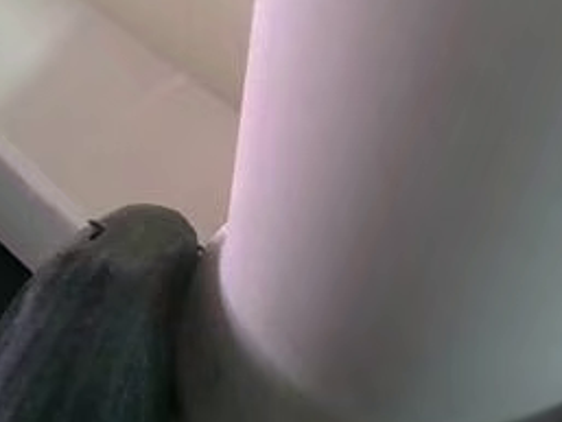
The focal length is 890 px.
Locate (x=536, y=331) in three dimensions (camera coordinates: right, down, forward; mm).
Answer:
(17, 8, 58)

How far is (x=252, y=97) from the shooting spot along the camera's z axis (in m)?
0.064

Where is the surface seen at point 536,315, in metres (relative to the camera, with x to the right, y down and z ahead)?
(0.017, 0.007, 0.057)

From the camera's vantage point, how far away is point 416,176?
0.182 feet

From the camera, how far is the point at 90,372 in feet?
0.208

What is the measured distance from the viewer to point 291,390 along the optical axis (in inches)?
2.77

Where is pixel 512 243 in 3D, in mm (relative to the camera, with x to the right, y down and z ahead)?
(14, 2, 55)

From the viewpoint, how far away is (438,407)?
6.6cm

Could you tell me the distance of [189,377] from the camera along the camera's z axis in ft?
0.248

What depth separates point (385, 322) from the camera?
6.1cm

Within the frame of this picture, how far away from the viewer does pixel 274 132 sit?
61 millimetres

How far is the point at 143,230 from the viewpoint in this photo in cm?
7.8
